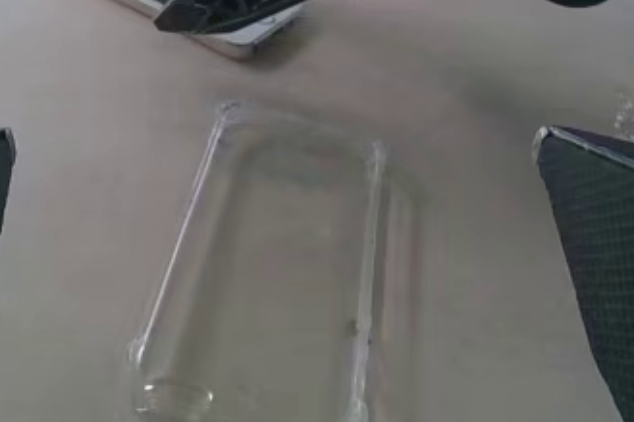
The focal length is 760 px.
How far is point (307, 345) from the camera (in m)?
0.201
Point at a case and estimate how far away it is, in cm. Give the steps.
Location: (251, 349)
Edges: (174, 253), (371, 313)
Size in the image = √((371 - 174)² + (313 - 253)²) = 206 px
True size ≈ 5.8 cm
Depth = focal length · true size / size in the image = 760 · 5.8 / 206 = 21.4 cm
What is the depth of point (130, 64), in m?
0.285
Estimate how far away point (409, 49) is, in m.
0.327
